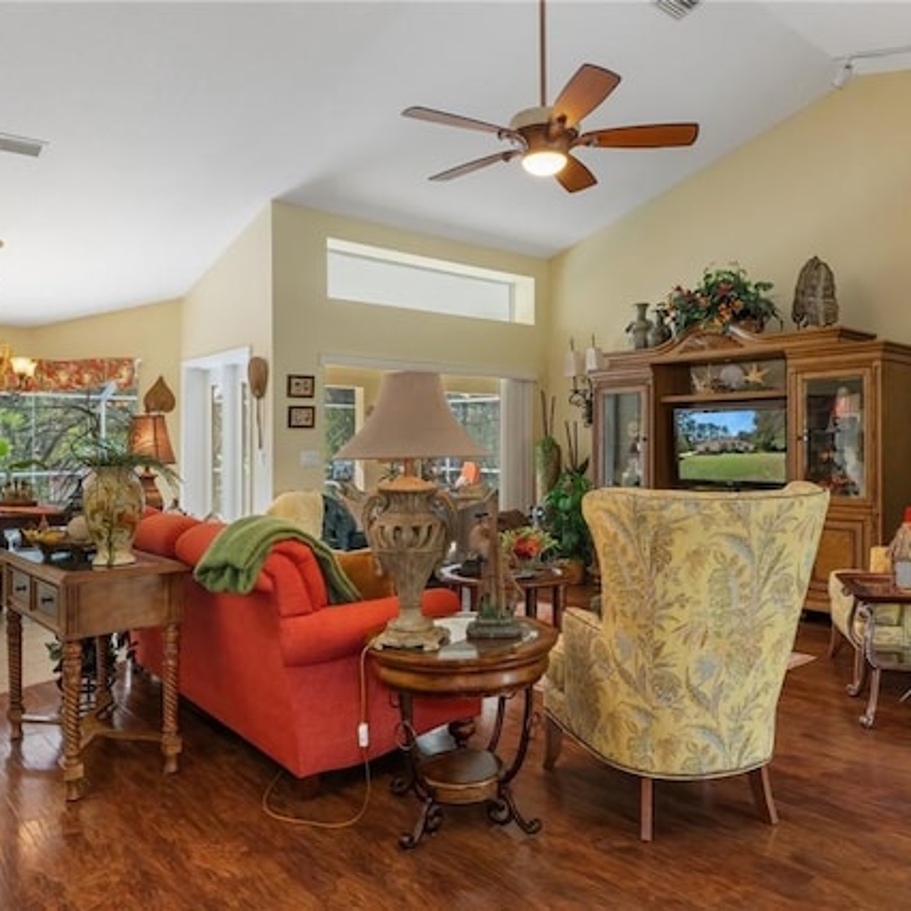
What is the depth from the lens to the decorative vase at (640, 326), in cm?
627.0
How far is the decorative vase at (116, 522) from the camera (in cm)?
290.0
